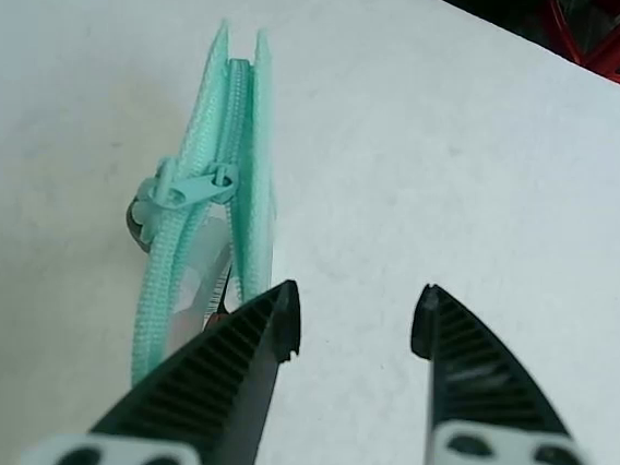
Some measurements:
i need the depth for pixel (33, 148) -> about 32.6 centimetres
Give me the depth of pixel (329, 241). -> about 33.9 centimetres
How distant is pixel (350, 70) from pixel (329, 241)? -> about 13.1 centimetres
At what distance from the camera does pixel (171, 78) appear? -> about 34.7 centimetres
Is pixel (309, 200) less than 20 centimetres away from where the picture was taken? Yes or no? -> no
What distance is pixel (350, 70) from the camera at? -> about 36.6 centimetres
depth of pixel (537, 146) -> about 37.6 centimetres
